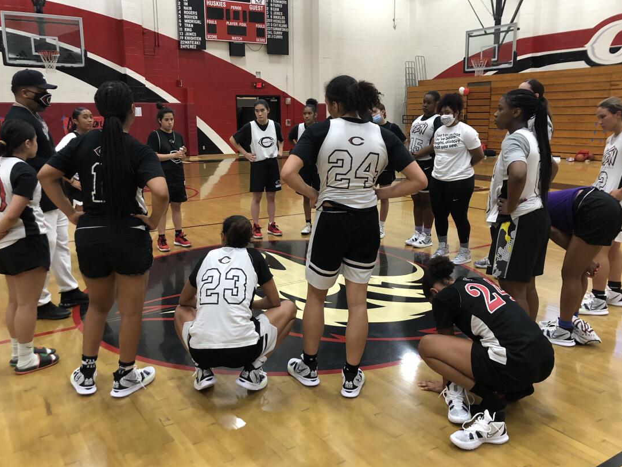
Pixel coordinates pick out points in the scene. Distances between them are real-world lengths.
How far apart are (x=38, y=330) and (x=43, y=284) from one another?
0.84 meters

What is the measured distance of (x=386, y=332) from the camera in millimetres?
3958

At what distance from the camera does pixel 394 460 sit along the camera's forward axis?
2.47 meters

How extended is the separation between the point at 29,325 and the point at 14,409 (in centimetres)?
54

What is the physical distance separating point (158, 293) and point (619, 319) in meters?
4.02

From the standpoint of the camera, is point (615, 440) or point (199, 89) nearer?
point (615, 440)

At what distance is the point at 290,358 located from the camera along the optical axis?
11.7ft

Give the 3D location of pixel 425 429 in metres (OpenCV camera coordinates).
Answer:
(0.61, 1.04, 2.73)

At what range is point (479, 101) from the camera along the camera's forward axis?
710 inches

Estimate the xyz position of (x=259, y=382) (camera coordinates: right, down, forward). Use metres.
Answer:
(-0.31, 0.90, 3.10)

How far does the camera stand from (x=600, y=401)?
301cm

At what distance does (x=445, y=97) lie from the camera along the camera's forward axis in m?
5.52

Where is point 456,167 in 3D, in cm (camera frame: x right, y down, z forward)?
(161, -73, 566)

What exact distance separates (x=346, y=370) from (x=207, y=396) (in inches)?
33.4

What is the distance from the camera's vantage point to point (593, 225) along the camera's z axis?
3479 mm

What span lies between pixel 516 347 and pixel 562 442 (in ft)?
1.78

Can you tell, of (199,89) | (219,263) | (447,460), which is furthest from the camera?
(199,89)

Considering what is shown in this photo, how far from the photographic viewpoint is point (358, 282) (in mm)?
3055

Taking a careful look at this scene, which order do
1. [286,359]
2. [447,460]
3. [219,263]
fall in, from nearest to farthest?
[447,460]
[219,263]
[286,359]

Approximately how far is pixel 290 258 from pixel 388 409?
3.13 metres

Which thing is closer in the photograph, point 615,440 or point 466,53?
point 615,440

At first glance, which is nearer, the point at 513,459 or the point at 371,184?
the point at 513,459

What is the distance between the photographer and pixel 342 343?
3.79 meters
